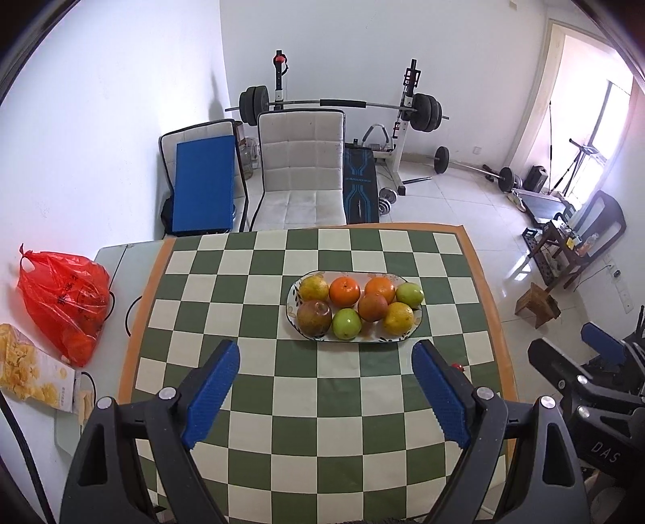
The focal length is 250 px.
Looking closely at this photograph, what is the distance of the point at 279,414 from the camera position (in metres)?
0.381

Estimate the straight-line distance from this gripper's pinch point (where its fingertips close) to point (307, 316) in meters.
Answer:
0.298

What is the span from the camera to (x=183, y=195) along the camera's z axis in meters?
0.946

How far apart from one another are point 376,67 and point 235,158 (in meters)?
1.527

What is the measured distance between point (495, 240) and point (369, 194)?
1128 mm

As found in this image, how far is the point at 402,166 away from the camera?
7.195ft

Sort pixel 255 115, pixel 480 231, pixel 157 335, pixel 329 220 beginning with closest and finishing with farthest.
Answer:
pixel 157 335, pixel 329 220, pixel 255 115, pixel 480 231

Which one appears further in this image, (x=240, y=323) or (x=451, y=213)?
(x=451, y=213)

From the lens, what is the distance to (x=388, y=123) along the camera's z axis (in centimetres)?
189.7

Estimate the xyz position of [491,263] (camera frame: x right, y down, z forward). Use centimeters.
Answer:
(122.9, -7.0, 151.8)

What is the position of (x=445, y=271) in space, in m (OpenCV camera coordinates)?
(0.303, -0.006, 0.568)

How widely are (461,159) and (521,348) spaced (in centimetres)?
204.4

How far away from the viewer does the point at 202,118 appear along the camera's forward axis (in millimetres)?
1285

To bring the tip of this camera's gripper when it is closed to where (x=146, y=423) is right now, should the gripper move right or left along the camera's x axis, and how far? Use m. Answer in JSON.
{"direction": "left", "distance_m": 0.058}

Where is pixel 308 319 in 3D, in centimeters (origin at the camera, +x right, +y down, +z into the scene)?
(-2.7, 8.0, 42.3)

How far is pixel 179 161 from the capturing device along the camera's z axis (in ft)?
2.976

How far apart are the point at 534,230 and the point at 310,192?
83.52 inches

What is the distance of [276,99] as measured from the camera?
1.484 m

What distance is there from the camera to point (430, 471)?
1.022ft

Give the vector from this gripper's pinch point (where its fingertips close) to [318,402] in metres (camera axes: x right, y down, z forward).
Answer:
(-0.010, 0.194, 0.267)

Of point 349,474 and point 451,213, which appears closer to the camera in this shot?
point 349,474

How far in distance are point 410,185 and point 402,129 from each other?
511mm

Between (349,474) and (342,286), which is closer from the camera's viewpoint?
(349,474)

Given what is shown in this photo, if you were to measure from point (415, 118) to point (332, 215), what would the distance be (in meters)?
1.229

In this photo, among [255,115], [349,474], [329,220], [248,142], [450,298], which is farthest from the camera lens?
[248,142]

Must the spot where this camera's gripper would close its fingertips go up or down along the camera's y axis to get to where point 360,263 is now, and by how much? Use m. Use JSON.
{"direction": "up", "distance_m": 0.057}

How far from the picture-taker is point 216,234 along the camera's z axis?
0.618 m
